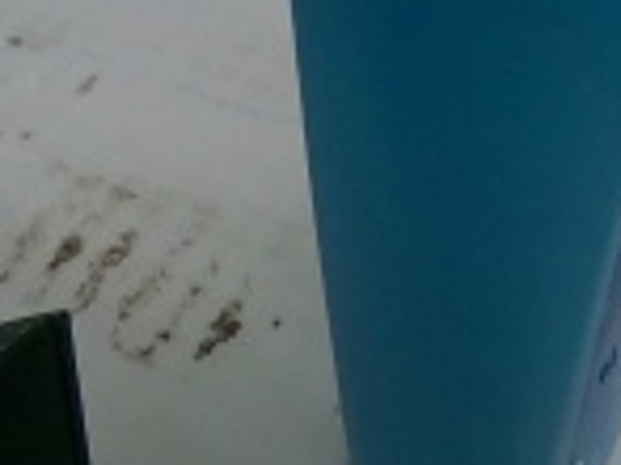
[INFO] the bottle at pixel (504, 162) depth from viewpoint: 0.092 meters
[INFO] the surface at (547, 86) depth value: 0.086 meters
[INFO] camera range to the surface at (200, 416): 0.192 meters
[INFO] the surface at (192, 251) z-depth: 0.222 meters
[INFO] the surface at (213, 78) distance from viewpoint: 0.263 meters
